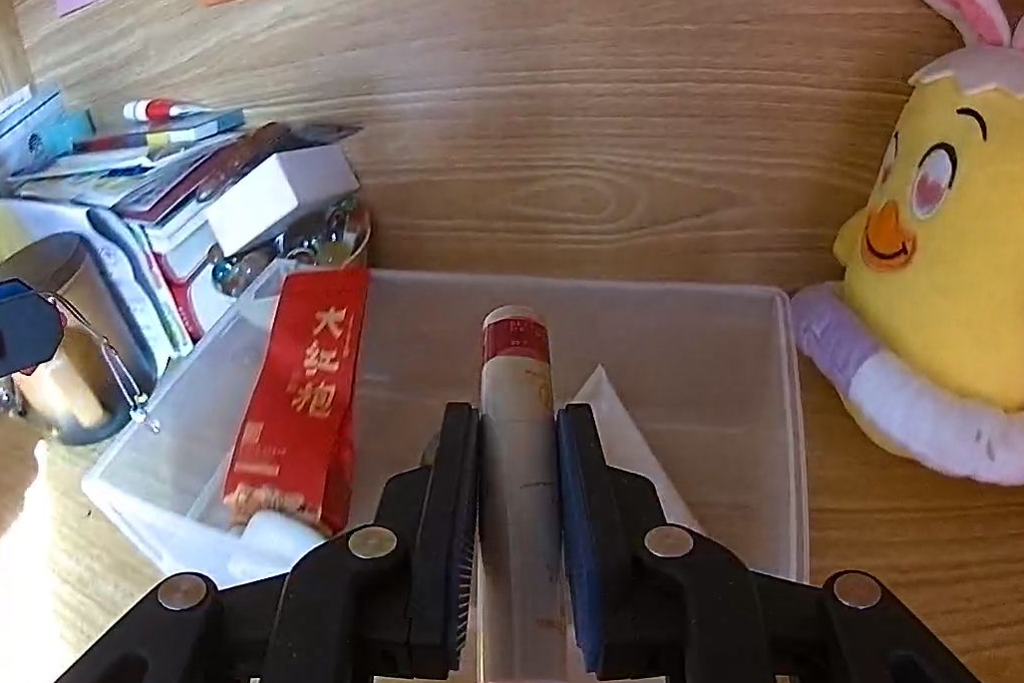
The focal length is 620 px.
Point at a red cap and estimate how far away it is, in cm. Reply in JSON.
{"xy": [516, 336], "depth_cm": 13.3}
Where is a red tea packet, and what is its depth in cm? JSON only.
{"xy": [303, 400], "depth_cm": 27.2}
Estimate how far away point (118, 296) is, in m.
0.347
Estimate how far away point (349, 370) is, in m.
0.275
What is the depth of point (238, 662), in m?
0.062
